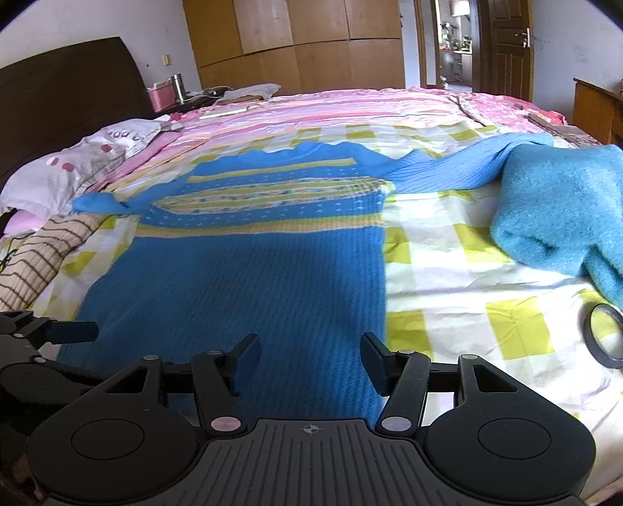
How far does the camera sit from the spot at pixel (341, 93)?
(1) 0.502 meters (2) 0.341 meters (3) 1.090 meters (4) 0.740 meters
(3)
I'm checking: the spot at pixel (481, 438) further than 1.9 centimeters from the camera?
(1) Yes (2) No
(1)
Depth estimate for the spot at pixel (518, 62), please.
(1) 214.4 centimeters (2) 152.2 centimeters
(2)
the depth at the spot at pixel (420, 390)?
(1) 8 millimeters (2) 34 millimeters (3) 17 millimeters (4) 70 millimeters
(4)
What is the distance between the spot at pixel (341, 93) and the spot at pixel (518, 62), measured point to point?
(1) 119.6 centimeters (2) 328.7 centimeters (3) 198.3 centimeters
(3)
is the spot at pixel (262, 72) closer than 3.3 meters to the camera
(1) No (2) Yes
(2)
